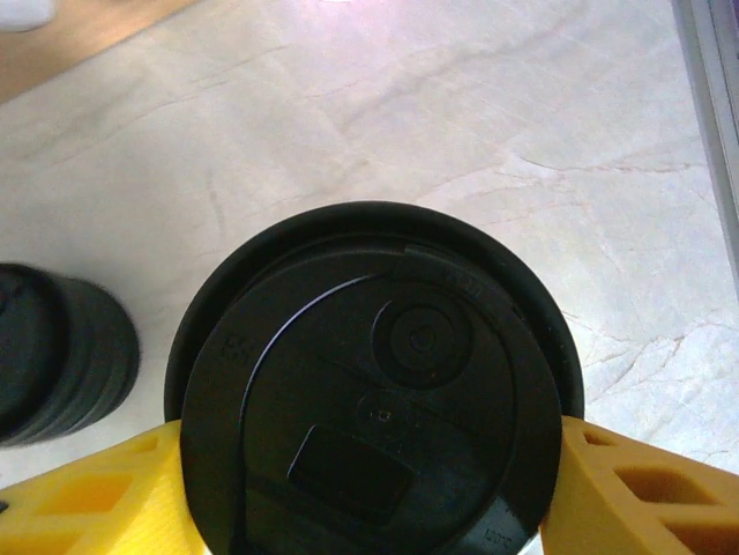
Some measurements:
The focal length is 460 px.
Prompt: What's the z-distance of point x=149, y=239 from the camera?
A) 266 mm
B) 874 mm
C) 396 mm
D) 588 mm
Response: A

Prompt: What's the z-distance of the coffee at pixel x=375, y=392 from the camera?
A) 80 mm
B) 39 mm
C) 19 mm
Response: A

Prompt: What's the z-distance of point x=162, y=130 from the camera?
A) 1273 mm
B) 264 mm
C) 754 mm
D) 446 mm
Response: B

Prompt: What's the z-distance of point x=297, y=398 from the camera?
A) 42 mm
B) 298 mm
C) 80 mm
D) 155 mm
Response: C

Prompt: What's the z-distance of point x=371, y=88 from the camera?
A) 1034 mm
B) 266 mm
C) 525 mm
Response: B

